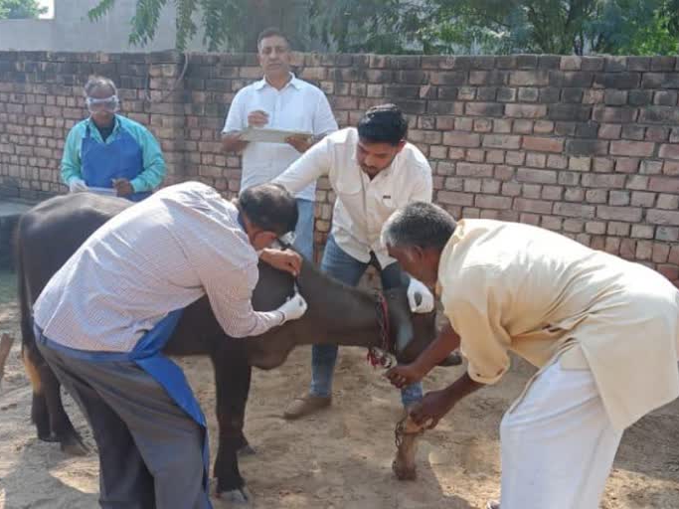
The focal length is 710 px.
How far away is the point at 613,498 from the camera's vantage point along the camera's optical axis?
11.3ft

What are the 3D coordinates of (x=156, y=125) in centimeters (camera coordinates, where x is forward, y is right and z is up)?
(671, -175, 123)

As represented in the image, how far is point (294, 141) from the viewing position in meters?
4.62

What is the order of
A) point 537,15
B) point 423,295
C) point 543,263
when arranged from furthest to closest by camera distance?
1. point 537,15
2. point 423,295
3. point 543,263

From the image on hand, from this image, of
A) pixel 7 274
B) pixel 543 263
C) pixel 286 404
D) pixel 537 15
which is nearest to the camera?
pixel 543 263

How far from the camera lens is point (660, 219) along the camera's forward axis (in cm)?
488

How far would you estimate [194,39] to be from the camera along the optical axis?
1223cm

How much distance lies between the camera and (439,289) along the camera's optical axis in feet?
8.01

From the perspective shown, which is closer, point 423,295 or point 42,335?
point 42,335

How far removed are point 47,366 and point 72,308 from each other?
1.45 meters

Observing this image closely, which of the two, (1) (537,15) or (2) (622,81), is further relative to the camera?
(1) (537,15)

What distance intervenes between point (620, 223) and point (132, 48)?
10.8 m

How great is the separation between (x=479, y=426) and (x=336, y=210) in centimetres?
154

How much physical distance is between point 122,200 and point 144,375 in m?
1.66

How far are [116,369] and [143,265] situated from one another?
15.0 inches

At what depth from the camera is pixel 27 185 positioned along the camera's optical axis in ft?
26.0

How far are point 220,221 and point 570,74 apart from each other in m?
3.44

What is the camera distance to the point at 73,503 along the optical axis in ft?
10.7

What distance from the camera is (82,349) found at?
8.02ft

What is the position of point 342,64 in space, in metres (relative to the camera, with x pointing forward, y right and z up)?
(5.83, 0.02, 1.57)

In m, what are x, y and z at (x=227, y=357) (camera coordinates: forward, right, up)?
(3.37, -0.54, -0.49)

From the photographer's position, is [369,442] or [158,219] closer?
[158,219]

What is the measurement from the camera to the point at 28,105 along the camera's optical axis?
7.66 meters
